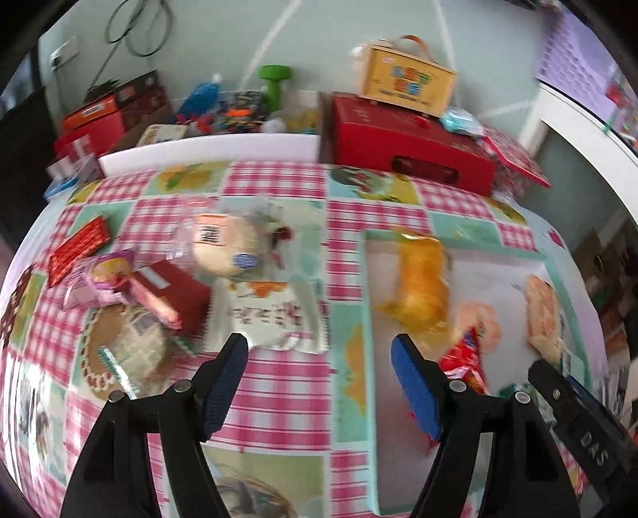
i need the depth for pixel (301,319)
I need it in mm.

178

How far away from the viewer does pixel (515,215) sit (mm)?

300

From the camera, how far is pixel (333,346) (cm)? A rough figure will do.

19

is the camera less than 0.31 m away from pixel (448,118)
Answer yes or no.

No.

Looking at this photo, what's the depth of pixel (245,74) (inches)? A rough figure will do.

17

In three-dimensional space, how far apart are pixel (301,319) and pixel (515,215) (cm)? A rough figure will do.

38

